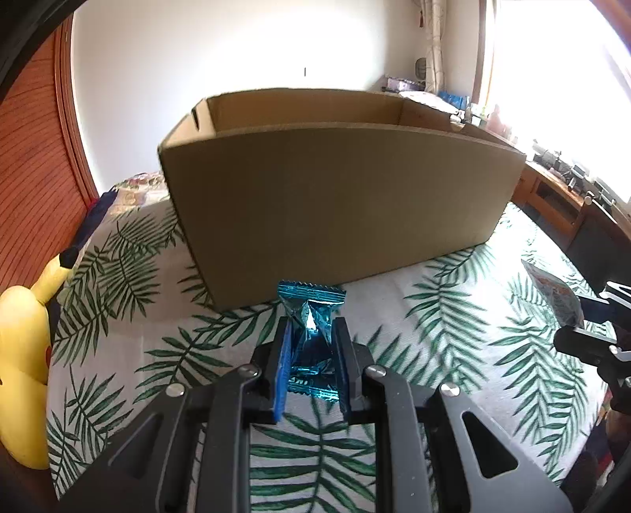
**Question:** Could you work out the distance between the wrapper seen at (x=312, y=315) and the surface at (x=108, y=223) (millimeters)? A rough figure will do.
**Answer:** The wrapper seen at (x=312, y=315) and the surface at (x=108, y=223) sit about 316 mm from each other.

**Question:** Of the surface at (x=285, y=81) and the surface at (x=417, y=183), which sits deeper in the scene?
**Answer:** Between the surface at (x=285, y=81) and the surface at (x=417, y=183), the more distant from the lens is the surface at (x=285, y=81).

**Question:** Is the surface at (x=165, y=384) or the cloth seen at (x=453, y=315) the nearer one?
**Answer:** Comparing the surface at (x=165, y=384) with the cloth seen at (x=453, y=315), the nearer to the camera is the surface at (x=165, y=384).

